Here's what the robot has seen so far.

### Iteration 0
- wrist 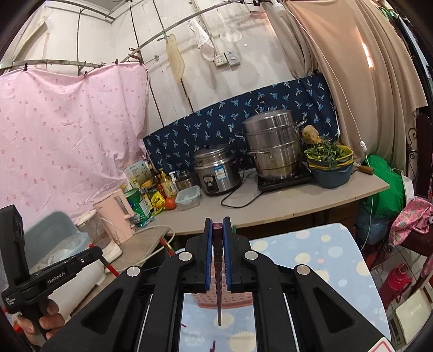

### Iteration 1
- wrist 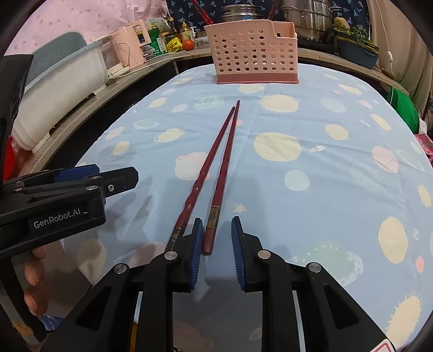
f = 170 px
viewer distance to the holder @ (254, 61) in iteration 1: 0.272 metres
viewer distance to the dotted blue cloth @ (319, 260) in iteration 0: 0.368 metres
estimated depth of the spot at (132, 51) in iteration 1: 0.513 metres
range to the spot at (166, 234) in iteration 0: 0.750 metres
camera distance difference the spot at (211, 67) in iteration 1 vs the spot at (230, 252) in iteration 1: 0.359 metres
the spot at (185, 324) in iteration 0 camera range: 0.314 metres
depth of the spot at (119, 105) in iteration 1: 0.516 metres
